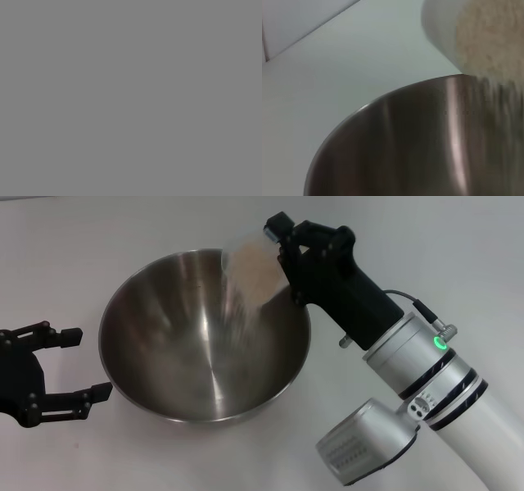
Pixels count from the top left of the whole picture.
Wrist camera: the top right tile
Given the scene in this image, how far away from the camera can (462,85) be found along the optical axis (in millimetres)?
398

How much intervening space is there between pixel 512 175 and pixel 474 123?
0.045 m

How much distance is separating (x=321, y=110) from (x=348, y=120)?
0.179m

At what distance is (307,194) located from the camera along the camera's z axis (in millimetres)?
292

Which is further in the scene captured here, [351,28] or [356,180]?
[351,28]

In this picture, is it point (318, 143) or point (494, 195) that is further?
point (318, 143)

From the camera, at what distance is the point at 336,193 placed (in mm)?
328

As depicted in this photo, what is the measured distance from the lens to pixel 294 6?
0.632 meters

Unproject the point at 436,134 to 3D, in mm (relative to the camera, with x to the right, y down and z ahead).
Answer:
(30, 26, 393)

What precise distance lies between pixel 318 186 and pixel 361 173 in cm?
4.7

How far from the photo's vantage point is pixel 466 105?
0.399 metres

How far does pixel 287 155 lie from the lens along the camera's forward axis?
0.465 metres

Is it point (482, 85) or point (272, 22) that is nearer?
point (482, 85)

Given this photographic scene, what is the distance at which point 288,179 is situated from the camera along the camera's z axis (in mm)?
438

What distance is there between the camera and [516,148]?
40.0cm

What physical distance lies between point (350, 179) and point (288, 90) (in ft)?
0.767

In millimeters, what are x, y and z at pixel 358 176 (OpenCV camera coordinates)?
(-21, 48, 350)
